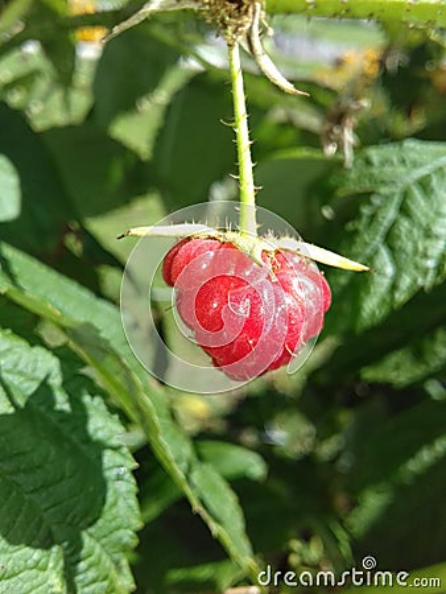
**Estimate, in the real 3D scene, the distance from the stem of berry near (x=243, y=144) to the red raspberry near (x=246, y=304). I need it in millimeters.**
18

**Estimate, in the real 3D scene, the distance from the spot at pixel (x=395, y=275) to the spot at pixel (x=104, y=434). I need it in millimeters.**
49

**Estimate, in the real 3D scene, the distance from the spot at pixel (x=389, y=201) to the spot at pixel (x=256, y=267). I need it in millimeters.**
62

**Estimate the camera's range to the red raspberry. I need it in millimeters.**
166

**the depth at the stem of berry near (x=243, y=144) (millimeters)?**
171

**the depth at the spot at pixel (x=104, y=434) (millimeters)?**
196

